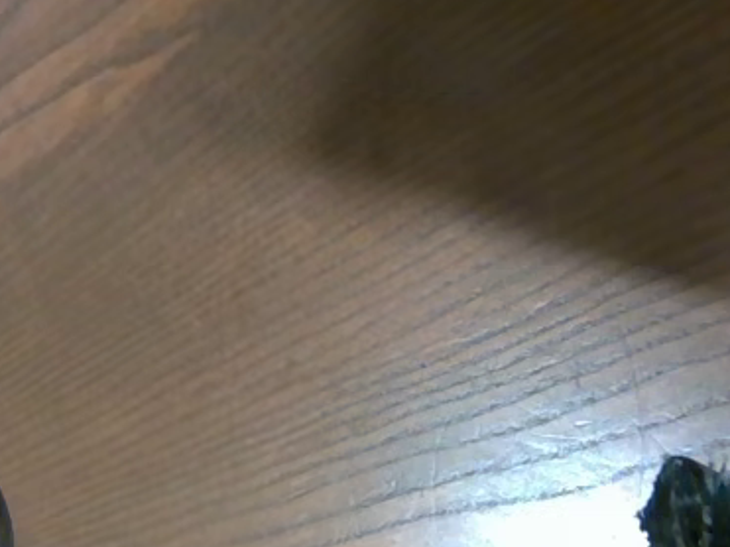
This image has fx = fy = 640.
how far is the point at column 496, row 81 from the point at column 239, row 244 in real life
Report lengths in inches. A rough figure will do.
That's roughly 3 in.
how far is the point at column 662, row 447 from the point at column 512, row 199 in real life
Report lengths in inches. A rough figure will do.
That's roughly 3 in.
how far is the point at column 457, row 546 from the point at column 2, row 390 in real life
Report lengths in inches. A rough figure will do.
That's roughly 7 in.
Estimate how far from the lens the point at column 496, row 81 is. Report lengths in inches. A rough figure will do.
The point at column 496, row 81 sits about 7 in away.
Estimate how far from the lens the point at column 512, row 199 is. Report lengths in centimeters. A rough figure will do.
17 cm.
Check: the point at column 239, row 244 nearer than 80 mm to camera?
no
